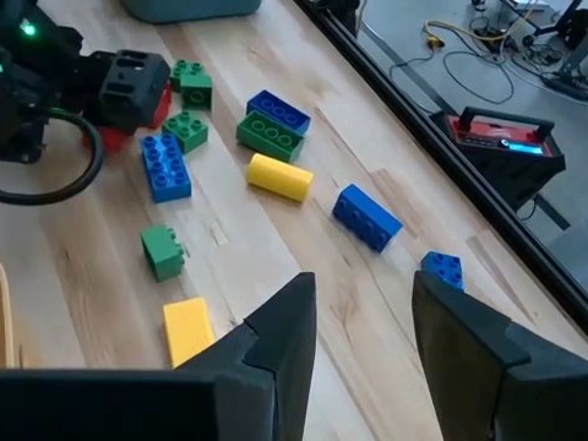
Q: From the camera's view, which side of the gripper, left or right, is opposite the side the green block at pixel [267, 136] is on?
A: Right.
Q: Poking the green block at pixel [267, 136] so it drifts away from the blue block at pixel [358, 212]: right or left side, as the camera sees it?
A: Right.
